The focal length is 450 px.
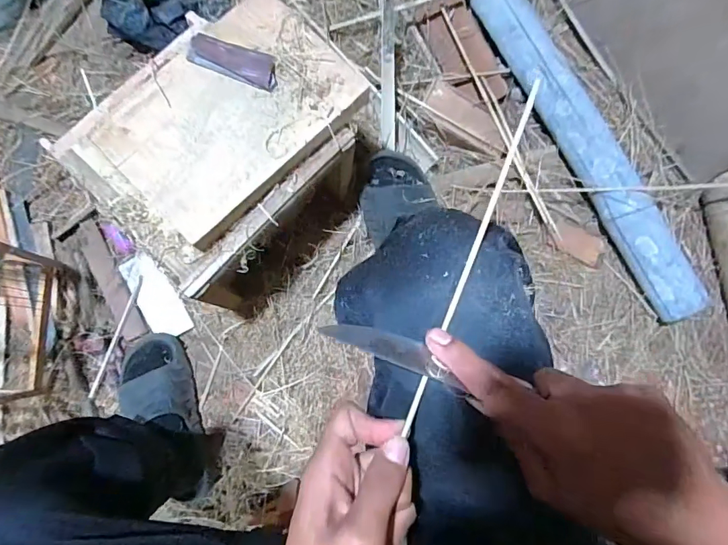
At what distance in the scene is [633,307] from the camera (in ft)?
2.596

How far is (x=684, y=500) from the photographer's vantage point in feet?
0.745

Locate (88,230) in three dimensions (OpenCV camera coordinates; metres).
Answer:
(-0.479, -0.073, 0.763)

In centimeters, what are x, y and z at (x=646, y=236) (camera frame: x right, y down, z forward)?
(45.7, -5.8, 74.2)

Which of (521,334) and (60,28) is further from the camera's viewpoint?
(60,28)

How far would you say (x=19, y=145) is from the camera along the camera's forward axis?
0.769m

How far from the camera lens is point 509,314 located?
0.899ft

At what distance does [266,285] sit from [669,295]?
65.2cm

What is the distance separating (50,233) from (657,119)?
1085 mm

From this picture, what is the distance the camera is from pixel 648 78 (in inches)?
31.10

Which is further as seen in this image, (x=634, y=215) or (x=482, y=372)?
(x=634, y=215)

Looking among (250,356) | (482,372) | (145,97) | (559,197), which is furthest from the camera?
(559,197)

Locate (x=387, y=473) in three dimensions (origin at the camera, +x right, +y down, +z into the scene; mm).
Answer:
(13, 110, 245)

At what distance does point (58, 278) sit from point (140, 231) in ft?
1.118

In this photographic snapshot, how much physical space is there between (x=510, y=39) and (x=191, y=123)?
57.5cm

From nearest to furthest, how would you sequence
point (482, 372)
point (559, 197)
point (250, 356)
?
point (482, 372)
point (250, 356)
point (559, 197)

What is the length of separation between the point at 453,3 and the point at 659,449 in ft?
2.704

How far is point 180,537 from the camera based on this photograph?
1.149 feet

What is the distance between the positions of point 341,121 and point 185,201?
0.219 metres

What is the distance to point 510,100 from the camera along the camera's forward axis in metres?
0.845

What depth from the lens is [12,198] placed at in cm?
75.3

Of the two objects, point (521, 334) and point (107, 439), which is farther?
point (107, 439)

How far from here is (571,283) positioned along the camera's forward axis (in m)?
0.804
